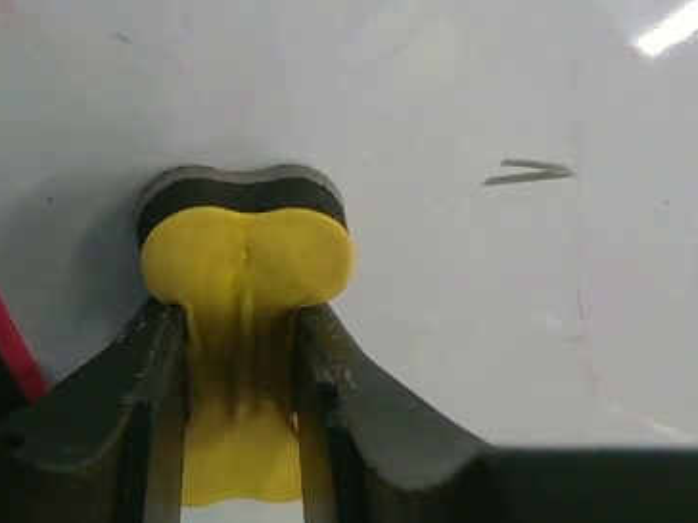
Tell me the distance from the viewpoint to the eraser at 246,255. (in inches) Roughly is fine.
5 inches.

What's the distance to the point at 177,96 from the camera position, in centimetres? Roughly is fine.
13 centimetres.

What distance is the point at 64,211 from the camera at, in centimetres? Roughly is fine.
14 centimetres.

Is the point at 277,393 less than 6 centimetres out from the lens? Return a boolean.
False

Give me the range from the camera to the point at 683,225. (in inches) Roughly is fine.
7 inches.

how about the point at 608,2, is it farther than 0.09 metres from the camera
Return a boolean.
True

